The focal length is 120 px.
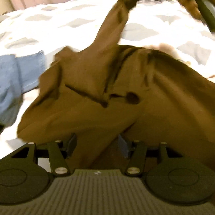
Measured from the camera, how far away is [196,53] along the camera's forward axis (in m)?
0.328

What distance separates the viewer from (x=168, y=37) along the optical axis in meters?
0.375

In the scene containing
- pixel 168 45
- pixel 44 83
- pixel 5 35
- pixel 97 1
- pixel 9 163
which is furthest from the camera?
pixel 97 1

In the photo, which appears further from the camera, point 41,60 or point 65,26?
point 65,26

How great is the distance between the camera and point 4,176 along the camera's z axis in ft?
0.136

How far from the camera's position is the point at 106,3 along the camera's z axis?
23.37 inches

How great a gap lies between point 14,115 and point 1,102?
0.050m

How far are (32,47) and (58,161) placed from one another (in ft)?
1.627

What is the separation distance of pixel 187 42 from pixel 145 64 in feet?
0.991

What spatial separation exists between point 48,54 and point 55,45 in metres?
0.057

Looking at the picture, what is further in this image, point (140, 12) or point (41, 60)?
point (140, 12)

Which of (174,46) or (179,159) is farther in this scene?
(174,46)

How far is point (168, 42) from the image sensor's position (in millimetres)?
360

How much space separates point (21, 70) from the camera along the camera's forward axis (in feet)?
1.024

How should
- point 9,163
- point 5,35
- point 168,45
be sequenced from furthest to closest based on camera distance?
1. point 5,35
2. point 168,45
3. point 9,163

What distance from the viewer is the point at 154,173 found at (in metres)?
0.057

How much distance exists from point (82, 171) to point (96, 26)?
1.725 feet

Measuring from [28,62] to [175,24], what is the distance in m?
0.639

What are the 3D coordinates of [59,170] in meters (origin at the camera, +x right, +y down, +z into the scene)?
(-0.026, 0.035, 0.059)

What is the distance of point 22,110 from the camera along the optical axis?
0.273 meters

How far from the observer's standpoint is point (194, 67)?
0.288 m

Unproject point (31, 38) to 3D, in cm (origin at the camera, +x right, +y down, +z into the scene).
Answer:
(-33.3, -31.1, 41.8)

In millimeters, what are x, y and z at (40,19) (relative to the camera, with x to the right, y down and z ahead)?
(-370, -504, 497)
